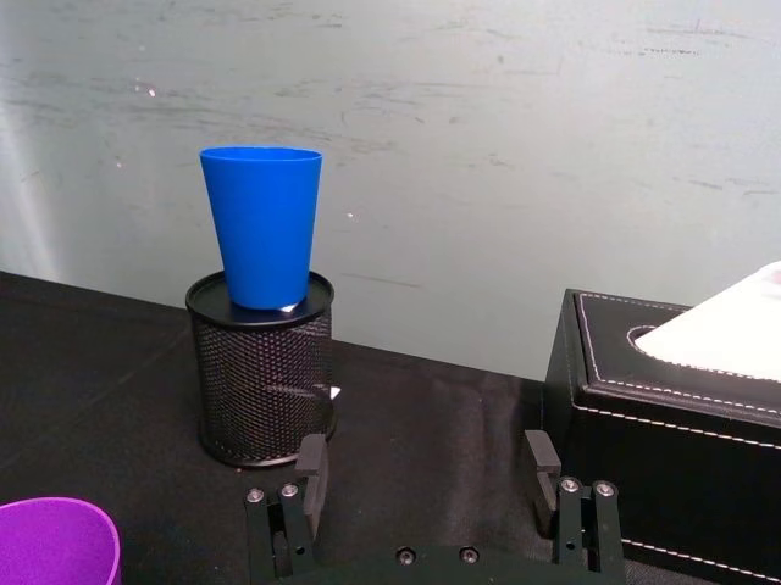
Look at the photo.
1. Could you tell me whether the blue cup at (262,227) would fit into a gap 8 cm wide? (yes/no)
Yes.
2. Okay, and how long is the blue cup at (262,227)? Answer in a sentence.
Taking its longest dimension, the blue cup at (262,227) measures about 9.4 cm.
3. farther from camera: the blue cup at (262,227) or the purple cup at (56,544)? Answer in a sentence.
Of the blue cup at (262,227) and the purple cup at (56,544), the one farther from the camera is the blue cup.
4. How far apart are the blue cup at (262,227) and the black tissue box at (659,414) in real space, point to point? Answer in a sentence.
distance from the blue cup at (262,227) to the black tissue box is roughly 20.6 cm
